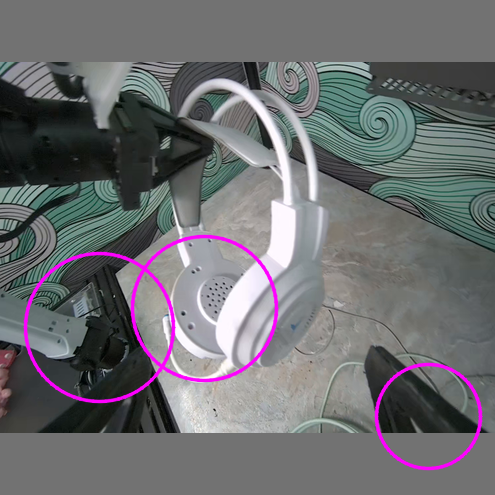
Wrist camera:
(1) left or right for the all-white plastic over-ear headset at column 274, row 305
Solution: Pretty sure it's right.
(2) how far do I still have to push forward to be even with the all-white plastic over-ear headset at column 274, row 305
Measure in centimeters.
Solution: About 4.8 centimeters along the axis.
